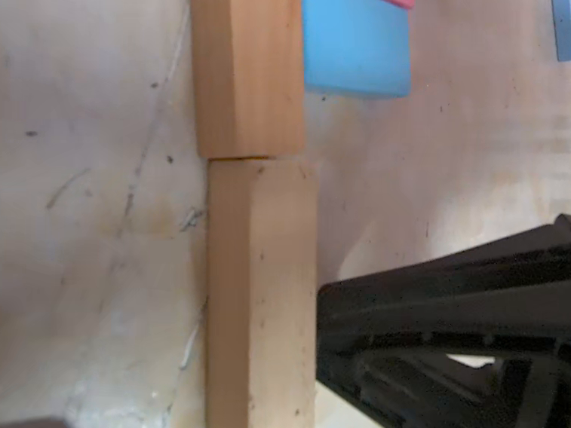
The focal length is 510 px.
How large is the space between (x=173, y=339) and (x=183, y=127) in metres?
0.04

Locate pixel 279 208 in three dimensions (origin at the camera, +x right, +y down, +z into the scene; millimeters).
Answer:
(-1, -1, 124)

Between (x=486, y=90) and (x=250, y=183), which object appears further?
(x=486, y=90)

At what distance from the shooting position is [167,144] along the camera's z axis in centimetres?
11.6

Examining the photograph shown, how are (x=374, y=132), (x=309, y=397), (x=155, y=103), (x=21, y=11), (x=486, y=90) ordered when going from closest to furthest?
1. (x=21, y=11)
2. (x=155, y=103)
3. (x=309, y=397)
4. (x=374, y=132)
5. (x=486, y=90)

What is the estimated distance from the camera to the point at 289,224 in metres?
0.13

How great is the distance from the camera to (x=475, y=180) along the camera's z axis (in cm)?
26.3

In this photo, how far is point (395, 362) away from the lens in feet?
0.47

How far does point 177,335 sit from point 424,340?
0.207 feet

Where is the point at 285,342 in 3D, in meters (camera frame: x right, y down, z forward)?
(0.001, 0.029, 0.128)

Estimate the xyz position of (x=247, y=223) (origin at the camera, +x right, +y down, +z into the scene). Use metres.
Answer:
(-0.008, 0.002, 0.118)

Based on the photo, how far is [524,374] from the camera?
13.1cm

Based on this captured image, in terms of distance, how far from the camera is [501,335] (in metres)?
0.13

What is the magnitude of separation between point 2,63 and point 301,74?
6.5 centimetres

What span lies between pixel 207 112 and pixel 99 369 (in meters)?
0.06

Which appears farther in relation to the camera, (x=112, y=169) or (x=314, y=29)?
(x=314, y=29)

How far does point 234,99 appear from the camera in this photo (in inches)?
4.42

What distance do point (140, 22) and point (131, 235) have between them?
0.04 meters

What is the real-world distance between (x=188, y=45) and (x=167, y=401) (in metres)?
0.07

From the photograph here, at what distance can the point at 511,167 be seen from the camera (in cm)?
31.2

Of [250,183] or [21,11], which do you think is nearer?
[21,11]

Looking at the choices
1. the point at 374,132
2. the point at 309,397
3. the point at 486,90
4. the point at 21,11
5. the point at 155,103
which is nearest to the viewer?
the point at 21,11

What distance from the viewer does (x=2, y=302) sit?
0.09 meters
